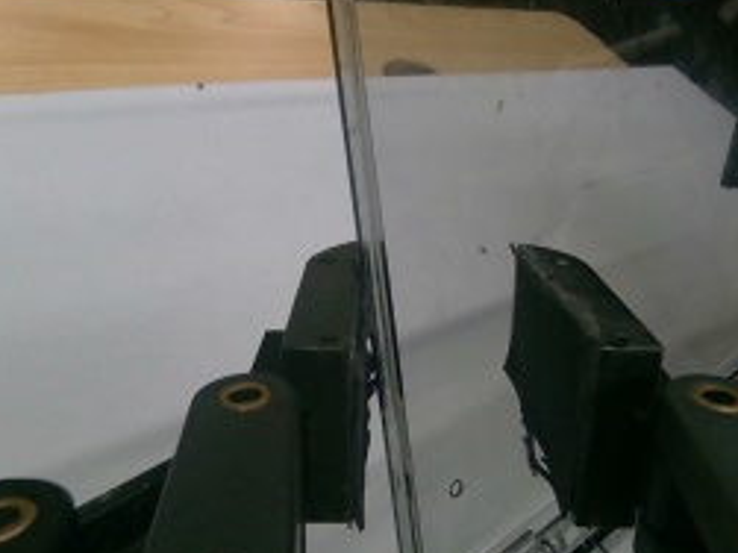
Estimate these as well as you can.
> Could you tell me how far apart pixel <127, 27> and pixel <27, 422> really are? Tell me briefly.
Approximately 213 mm.
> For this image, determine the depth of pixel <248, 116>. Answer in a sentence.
Its depth is about 248 mm.
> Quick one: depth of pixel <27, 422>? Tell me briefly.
Estimated at 143 mm.
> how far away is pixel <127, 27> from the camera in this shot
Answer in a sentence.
Its depth is about 294 mm.
